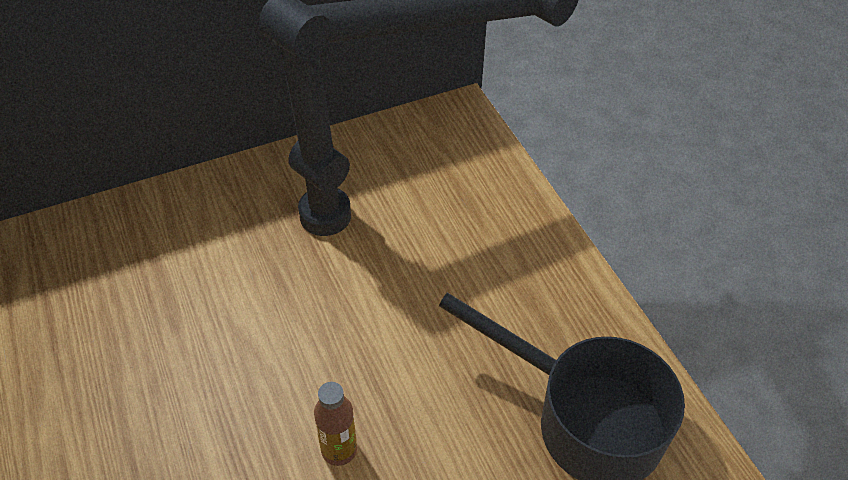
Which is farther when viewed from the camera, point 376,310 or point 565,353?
point 376,310

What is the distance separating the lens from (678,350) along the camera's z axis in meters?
2.071

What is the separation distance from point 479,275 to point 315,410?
376 mm

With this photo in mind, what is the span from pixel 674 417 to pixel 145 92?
89.2 centimetres

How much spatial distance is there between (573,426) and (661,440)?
11.6 centimetres

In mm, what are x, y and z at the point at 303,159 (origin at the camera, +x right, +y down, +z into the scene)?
(-175, -117, 1256)

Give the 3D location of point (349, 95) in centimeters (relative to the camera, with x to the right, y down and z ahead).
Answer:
(-12.8, -24.9, 148.4)

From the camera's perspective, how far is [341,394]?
1.014 meters

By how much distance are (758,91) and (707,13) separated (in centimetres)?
40.3

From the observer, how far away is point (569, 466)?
1094 mm

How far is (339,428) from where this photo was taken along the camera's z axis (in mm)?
1037

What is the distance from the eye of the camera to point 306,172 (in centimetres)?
126.3

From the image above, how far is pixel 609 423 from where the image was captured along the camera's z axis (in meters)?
1.152

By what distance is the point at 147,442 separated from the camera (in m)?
1.132

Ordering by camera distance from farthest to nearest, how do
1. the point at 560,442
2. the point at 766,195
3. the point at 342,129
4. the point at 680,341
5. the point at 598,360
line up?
1. the point at 766,195
2. the point at 680,341
3. the point at 342,129
4. the point at 598,360
5. the point at 560,442

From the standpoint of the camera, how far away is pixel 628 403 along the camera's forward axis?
1.171 meters

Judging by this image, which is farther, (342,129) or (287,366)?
(342,129)
